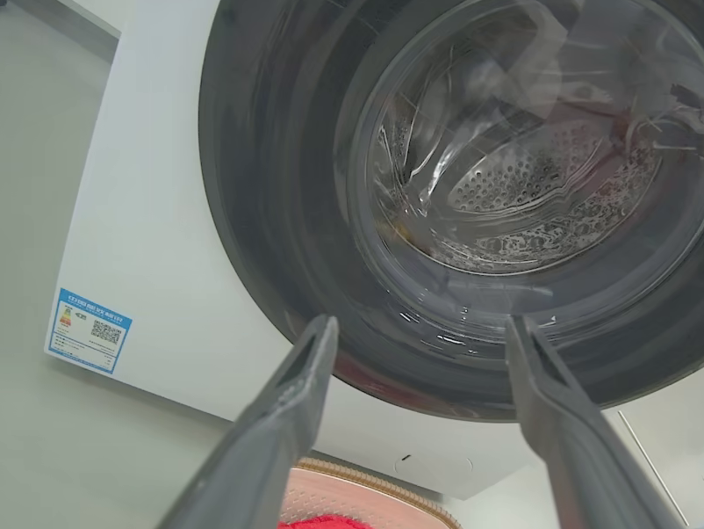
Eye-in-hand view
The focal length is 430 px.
Input: From this photo, how wide is the blue label located at (87, 330)? Answer in a sentence.
Output: Width-wise, the blue label located at (87, 330) comes in at 8.7 cm.
Input: How far from the camera would you say the blue label located at (87, 330) is? Answer in a sentence.
Output: The distance from the camera to the blue label located at (87, 330) comes out to 49.2 cm.
